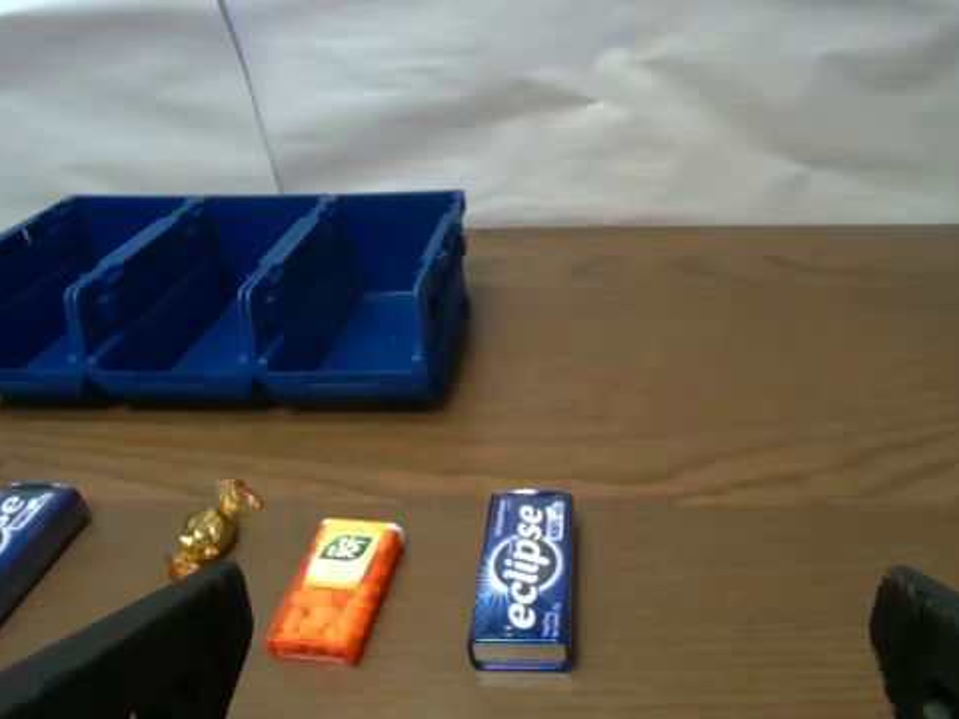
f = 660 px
forward gap from the jaw tips along the approach axis to the blue pack at pixel (520, 630) (inches):
3.9
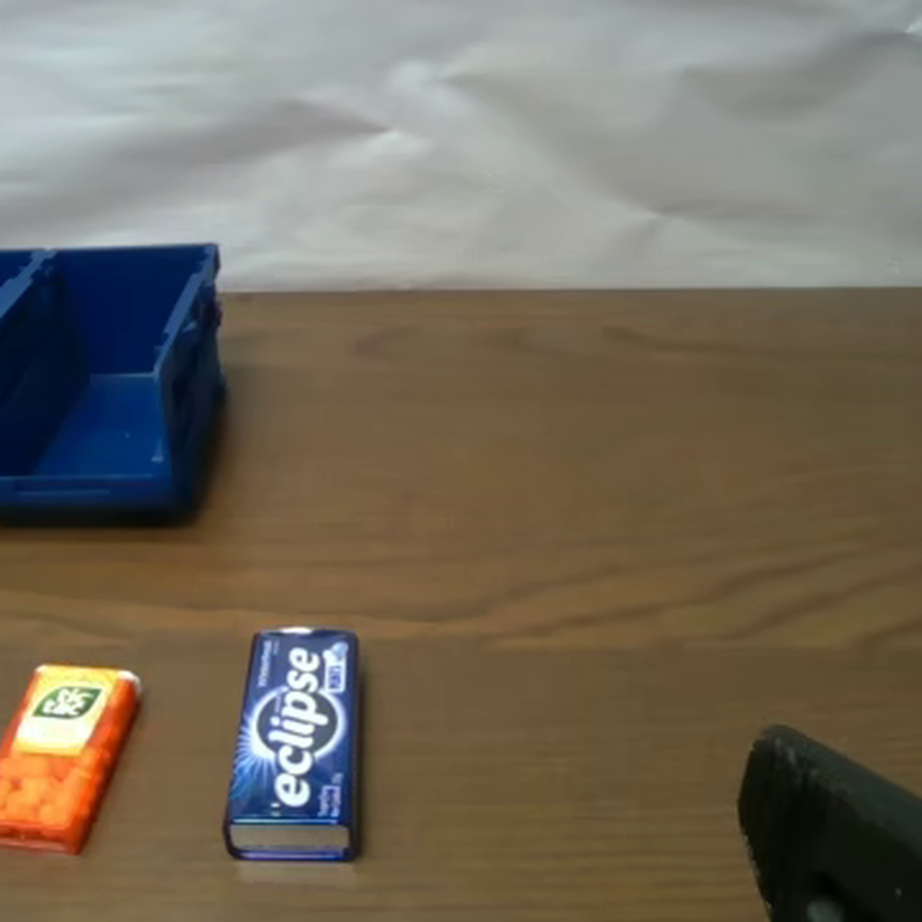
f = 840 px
forward gap from the jaw tips along the approach axis to the blue pack at pixel (290, 810) (inches):
3.8
